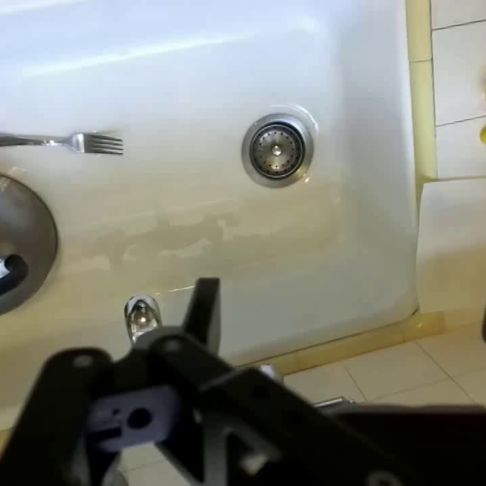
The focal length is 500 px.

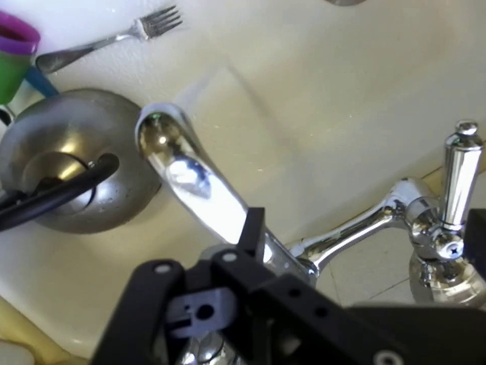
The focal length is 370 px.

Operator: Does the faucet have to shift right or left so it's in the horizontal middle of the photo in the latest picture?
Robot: left
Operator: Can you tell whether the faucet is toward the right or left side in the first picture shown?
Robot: left
